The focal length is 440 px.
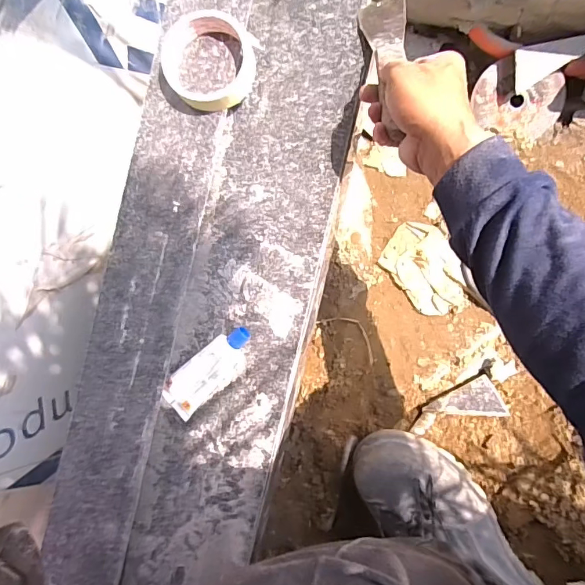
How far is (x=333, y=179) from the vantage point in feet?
1.441

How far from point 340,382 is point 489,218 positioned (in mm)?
332

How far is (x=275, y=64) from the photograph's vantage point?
0.453 metres

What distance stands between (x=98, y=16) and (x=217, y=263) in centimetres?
43.5

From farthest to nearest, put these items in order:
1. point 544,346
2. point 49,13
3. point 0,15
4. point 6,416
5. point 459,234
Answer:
point 6,416 → point 49,13 → point 0,15 → point 459,234 → point 544,346

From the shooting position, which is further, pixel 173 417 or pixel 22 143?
pixel 22 143

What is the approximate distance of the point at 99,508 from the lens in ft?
1.452

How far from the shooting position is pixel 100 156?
671 mm

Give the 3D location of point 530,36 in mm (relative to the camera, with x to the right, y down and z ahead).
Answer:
(280, -301, 508)

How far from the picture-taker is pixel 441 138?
1.041ft

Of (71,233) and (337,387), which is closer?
(337,387)

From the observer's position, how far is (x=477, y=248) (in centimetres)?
31.0

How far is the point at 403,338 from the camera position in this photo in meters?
0.578

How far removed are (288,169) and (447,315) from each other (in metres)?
0.288

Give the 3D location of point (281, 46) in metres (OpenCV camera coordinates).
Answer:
(-0.011, -0.256, 0.453)

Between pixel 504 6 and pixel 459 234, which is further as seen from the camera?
pixel 504 6

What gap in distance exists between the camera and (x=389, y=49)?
0.409 metres

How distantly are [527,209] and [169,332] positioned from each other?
1.084 ft

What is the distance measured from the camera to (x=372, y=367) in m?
0.577

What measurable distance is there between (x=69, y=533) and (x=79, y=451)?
0.080 meters

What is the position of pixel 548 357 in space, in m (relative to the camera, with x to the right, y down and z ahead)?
(0.163, 0.041, 0.278)

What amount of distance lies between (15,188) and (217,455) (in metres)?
0.409

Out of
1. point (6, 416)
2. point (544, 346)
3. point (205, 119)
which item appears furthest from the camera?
point (6, 416)
